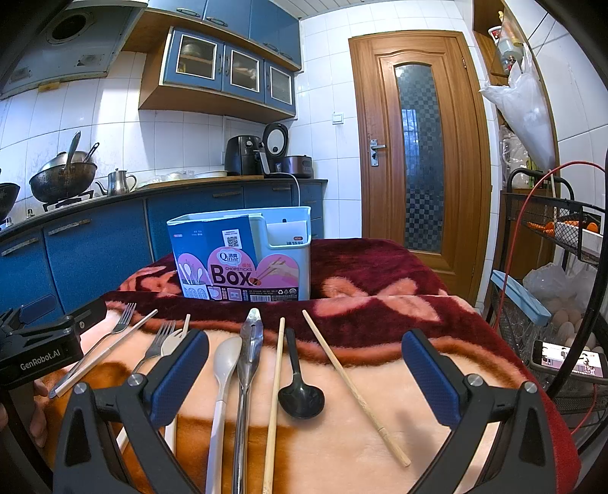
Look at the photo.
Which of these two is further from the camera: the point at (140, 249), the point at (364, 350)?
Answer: the point at (140, 249)
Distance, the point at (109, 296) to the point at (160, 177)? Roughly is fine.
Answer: 838 mm
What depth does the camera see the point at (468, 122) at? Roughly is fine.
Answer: 949 mm
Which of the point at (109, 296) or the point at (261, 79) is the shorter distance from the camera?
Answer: the point at (109, 296)
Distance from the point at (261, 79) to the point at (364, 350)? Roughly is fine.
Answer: 1631 mm
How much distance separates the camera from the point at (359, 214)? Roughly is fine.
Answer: 1550 mm
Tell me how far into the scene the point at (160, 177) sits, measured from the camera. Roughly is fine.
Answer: 901 mm
